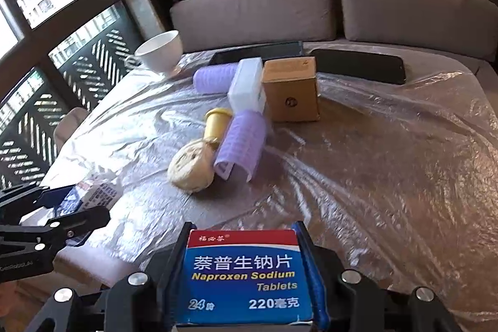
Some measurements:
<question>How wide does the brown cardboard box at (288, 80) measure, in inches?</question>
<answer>About 2.2 inches</answer>
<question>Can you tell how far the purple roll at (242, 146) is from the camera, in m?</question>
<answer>About 0.246 metres</answer>
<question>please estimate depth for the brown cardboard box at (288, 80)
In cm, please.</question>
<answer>About 25.0 centimetres</answer>
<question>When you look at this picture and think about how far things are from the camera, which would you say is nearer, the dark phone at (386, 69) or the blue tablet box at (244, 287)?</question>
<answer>The blue tablet box</answer>
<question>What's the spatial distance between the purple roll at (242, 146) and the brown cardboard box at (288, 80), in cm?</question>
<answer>About 8.4 centimetres</answer>
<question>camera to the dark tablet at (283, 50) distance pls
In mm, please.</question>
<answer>About 379 millimetres</answer>
